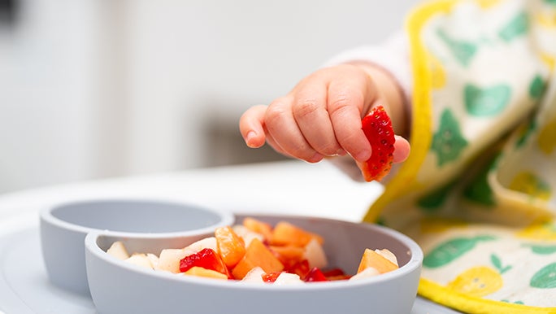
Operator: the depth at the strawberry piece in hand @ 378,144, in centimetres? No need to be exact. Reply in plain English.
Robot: It's 34 centimeters away.
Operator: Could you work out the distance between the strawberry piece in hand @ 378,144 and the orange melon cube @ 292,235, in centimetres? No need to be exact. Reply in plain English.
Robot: It comes to 6 centimeters.
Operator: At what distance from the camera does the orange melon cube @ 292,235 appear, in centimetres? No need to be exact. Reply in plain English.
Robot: That's 38 centimeters.
